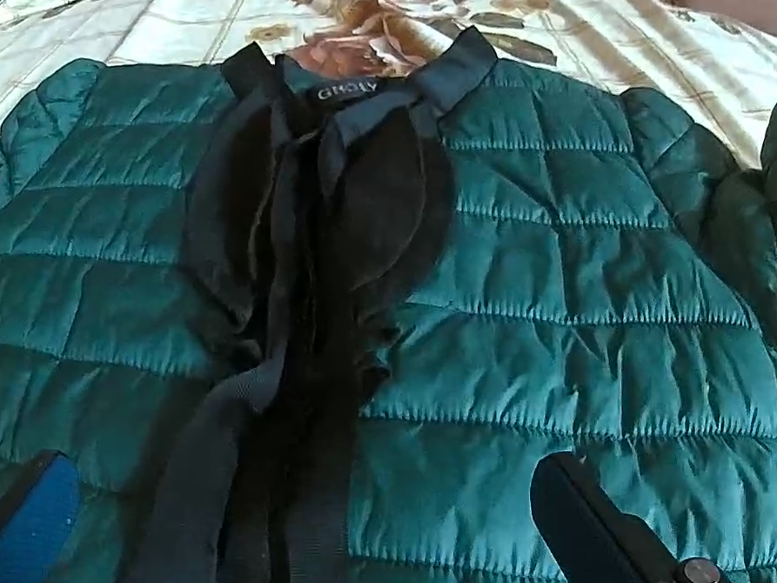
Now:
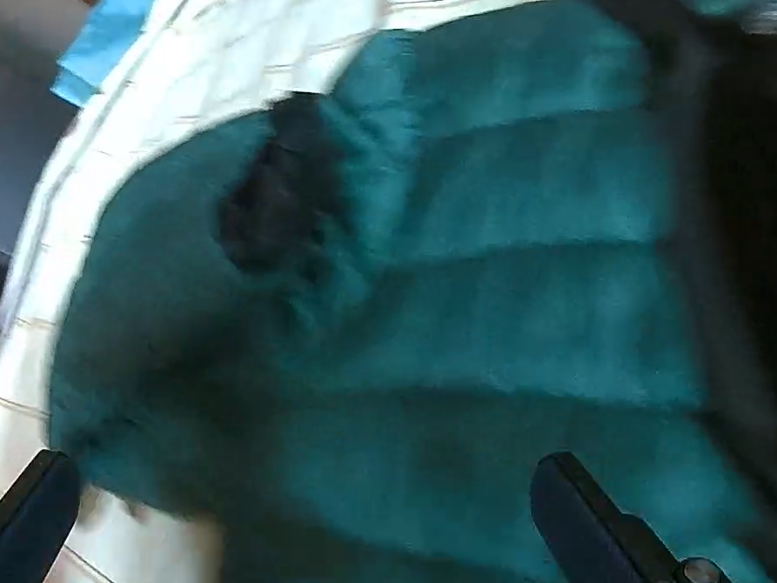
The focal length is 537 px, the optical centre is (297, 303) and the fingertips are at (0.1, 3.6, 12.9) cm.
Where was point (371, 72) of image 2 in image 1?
[66, 80]
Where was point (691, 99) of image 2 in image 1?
[239, 120]
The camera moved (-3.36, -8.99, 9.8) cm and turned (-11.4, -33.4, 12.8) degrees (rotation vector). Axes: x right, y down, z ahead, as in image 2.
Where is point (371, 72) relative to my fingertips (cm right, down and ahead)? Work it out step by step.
Same point in image 1: (66, 80)
Lens distortion: too large to triangulate
Depth by eye ≈ 21.6 cm
Right of the camera ≈ 3.2 cm
Down from the camera ≈ -10.0 cm
From the fingertips = (right, down, depth) − fingertips = (3.2, -10.0, 21.6) − (0.1, 3.6, 12.9) = (3.1, -13.6, 8.7) cm
Between the fingers? no
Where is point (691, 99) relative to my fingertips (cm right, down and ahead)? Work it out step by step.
Same point in image 1: (239, 120)
Lens distortion: too large to triangulate
Depth by eye ≈ 12.3 cm
Right of the camera ≈ 12.1 cm
Down from the camera ≈ -6.3 cm
From the fingertips = (right, down, depth) − fingertips = (12.1, -6.3, 12.3) − (0.1, 3.6, 12.9) = (12.0, -9.9, -0.6) cm
Between the fingers? no
